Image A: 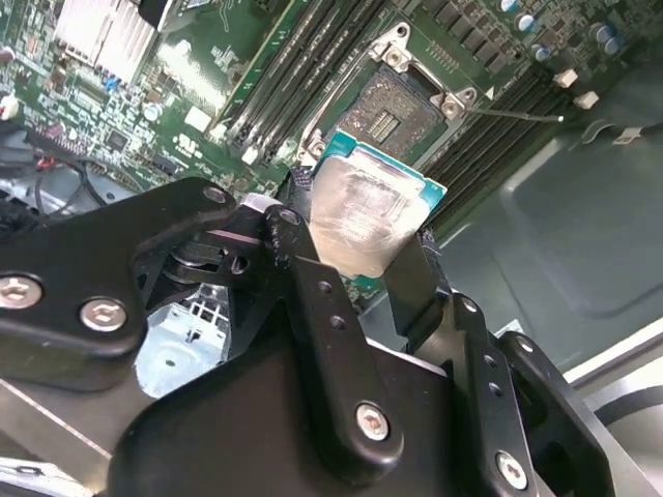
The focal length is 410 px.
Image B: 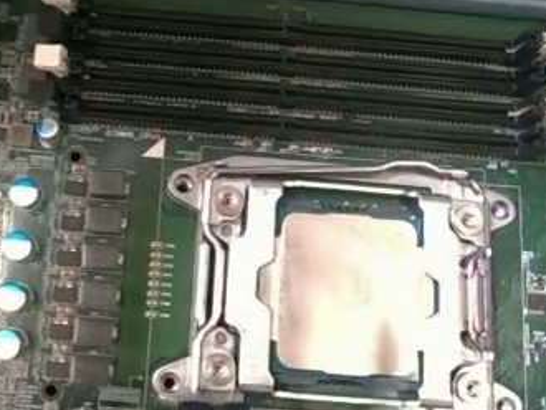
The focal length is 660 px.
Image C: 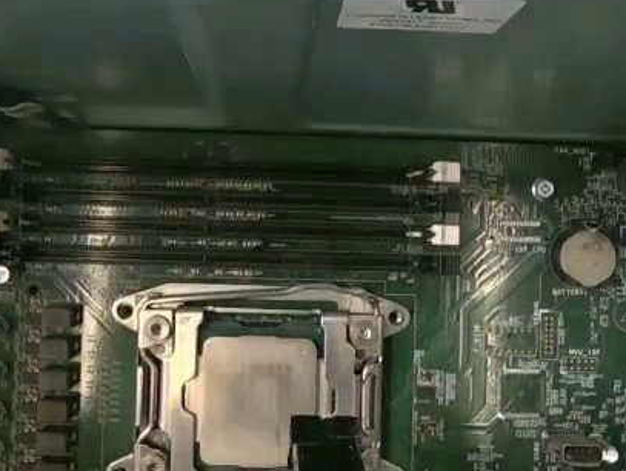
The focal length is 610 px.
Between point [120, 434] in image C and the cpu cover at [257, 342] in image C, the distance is 57 millimetres.
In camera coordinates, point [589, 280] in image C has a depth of 216 millimetres.
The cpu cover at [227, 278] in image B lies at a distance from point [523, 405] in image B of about 91 millimetres.
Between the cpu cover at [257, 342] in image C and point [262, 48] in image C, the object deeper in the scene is the cpu cover at [257, 342] in image C.
